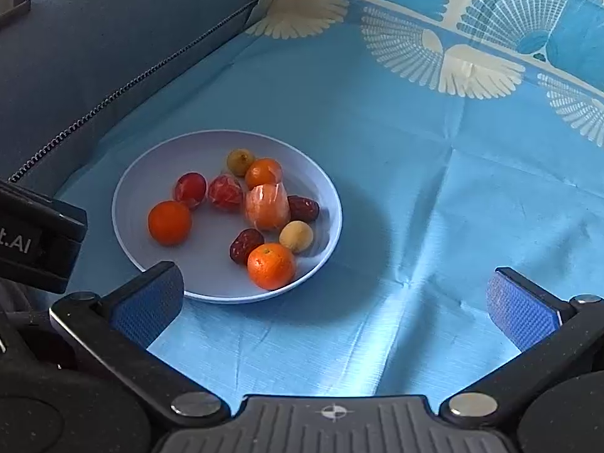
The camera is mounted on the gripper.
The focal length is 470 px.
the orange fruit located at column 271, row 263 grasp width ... 3.7 cm
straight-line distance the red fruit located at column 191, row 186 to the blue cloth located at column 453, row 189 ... 27.0 cm
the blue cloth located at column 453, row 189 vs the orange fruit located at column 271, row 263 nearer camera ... the orange fruit
